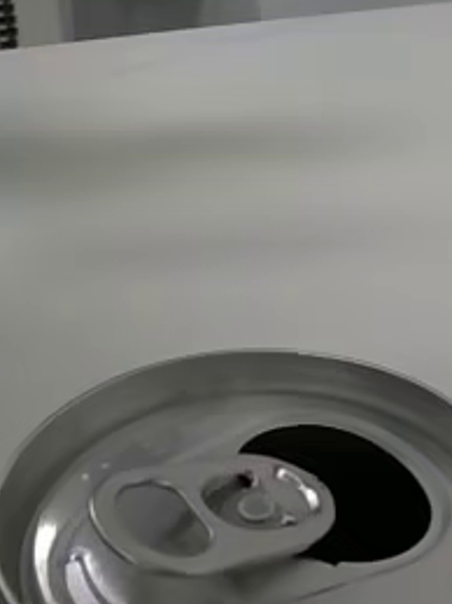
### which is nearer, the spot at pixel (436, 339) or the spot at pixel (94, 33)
The spot at pixel (436, 339)

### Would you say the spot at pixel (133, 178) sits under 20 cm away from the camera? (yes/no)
No

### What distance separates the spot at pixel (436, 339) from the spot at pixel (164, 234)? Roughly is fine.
~14 cm

